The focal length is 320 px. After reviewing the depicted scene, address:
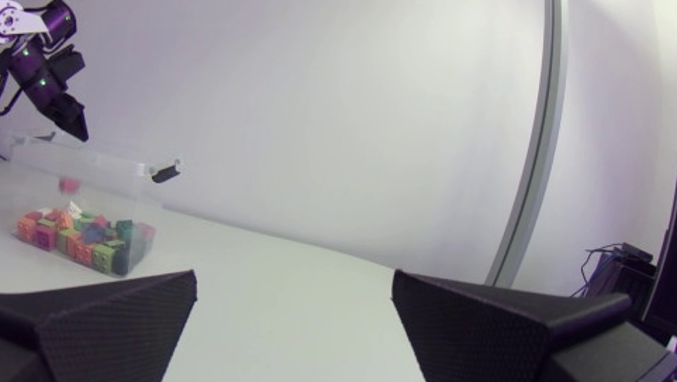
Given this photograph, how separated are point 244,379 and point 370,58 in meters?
0.748

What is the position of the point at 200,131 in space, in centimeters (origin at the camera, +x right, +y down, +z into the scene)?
(-33.8, -14.9, 73.1)

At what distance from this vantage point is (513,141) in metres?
0.886

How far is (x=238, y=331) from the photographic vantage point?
0.369 m

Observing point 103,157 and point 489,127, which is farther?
point 489,127

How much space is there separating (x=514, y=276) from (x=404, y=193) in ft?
1.193

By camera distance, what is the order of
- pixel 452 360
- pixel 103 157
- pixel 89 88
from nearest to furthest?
pixel 452 360 → pixel 103 157 → pixel 89 88

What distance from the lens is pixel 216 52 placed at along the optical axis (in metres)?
0.702

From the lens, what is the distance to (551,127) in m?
0.597

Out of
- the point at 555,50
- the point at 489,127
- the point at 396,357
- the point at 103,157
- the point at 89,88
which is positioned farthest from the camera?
the point at 489,127

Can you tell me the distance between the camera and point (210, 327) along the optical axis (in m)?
0.355

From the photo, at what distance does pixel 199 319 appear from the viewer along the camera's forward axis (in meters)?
0.362

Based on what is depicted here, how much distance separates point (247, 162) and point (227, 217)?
151 mm

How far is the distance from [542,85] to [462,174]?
348mm

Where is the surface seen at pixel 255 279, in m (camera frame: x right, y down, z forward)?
(-0.142, 0.155, 0.529)

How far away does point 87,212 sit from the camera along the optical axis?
13.33 inches

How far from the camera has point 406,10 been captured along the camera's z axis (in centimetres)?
76.2

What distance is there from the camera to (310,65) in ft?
2.461

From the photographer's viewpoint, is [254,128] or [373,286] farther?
[254,128]

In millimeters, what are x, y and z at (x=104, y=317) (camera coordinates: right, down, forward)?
(-46, 26, 47)

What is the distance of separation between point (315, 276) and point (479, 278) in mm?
616

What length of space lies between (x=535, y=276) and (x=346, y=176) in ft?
2.697

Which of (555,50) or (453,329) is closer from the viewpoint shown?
(453,329)
